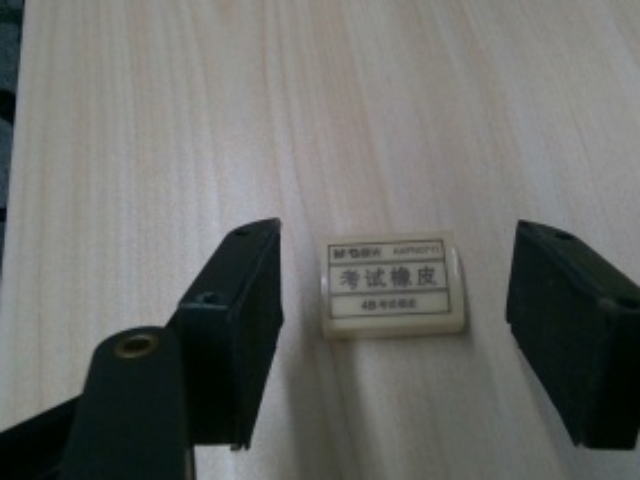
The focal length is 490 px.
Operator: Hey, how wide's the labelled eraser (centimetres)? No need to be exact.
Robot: 3 centimetres
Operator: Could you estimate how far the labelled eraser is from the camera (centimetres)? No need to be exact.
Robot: 11 centimetres
